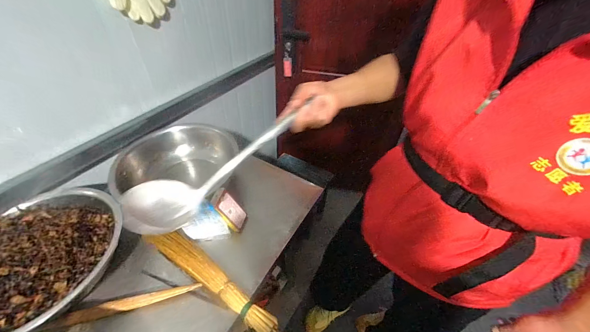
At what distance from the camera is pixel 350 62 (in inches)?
44.25

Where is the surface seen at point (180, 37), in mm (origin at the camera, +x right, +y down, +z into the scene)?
(-394, -442, 857)

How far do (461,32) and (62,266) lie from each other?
33.89 inches

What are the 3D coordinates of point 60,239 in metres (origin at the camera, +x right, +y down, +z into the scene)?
(-0.529, 0.165, 0.560)

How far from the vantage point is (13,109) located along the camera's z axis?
0.617 meters

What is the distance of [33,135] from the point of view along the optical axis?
66.0cm

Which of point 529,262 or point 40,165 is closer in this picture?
point 529,262

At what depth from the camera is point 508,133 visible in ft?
1.010

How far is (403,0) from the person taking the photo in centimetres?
90.4

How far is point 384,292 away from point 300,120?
3.084 feet

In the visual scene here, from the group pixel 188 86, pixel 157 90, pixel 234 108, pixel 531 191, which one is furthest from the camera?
pixel 234 108

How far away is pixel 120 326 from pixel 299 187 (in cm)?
56.5

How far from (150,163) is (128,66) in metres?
0.297

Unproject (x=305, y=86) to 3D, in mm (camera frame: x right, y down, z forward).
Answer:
(20, -155, 481)

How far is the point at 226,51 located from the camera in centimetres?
104.7

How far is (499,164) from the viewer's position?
31.7 centimetres

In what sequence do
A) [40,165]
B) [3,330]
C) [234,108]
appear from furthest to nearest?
[234,108] → [40,165] → [3,330]

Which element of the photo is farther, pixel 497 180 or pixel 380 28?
pixel 380 28

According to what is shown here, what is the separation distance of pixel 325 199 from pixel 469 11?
1055 millimetres

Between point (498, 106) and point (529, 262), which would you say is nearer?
point (498, 106)

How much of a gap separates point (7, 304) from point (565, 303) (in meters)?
1.207

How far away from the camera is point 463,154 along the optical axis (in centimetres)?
34.4

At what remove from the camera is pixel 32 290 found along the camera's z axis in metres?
0.500
